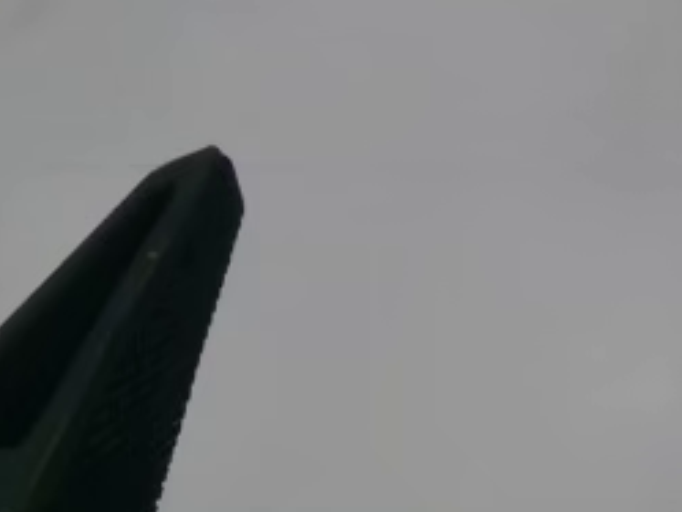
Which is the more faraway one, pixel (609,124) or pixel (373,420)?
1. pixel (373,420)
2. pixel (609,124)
2. pixel (609,124)
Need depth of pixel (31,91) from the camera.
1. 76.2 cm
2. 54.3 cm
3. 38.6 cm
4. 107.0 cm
3. 38.6 cm
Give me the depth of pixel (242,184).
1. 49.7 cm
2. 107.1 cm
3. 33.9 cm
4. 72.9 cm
3. 33.9 cm
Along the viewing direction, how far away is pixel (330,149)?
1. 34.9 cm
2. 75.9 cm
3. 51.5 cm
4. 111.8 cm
1. 34.9 cm
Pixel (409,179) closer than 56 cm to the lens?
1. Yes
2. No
1. Yes
